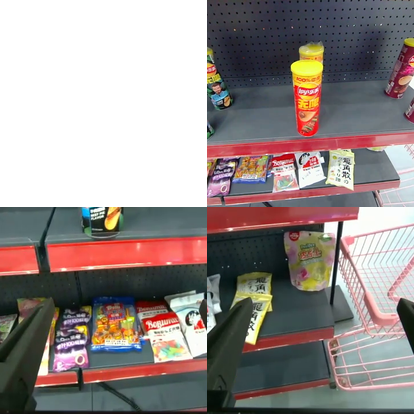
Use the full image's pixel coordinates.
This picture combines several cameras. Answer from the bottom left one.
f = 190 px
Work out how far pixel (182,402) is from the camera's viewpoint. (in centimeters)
86.5 centimeters
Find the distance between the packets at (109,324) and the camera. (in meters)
0.654 meters
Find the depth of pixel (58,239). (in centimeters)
28.6 centimeters
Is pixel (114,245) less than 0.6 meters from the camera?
yes
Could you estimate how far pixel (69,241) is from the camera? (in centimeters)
28.3 centimeters
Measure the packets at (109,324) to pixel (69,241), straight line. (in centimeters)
40.6 centimeters
